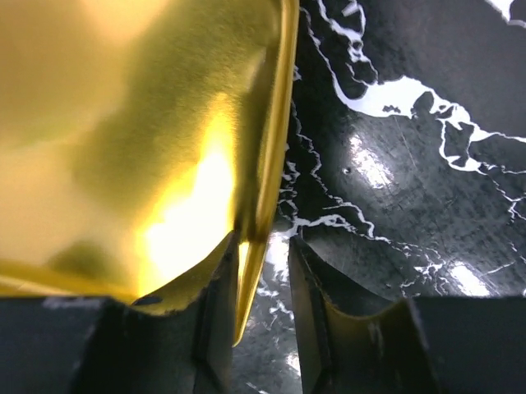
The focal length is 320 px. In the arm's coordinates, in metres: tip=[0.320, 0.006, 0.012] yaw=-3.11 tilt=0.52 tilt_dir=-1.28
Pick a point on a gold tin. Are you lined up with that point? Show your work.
Gold tin: pixel (145, 108)
Going straight down, the gripper lands at: (262, 240)
Error right in the image ≈ -0.047 m
Error up in the image ≈ 0.061 m
Image right, in the arm's axes = (cos(yaw), sin(yaw)) = (cos(-3.11), sin(-3.11)) = (-1.000, -0.032)
Image up, in the arm's axes = (-sin(yaw), cos(yaw)) = (0.032, -1.000)
Move = error right × image right + error up × image up = -0.047 × (-1.000, -0.032) + 0.061 × (0.032, -1.000) = (0.049, -0.059) m
New position = tip + move = (0.320, 0.006) + (0.049, -0.059) = (0.369, -0.053) m
Length of the move = √(0.049² + (-0.059)²) = 0.077 m
Lined up (within 0.02 m)? 0.077 ≥ 0.02, so no
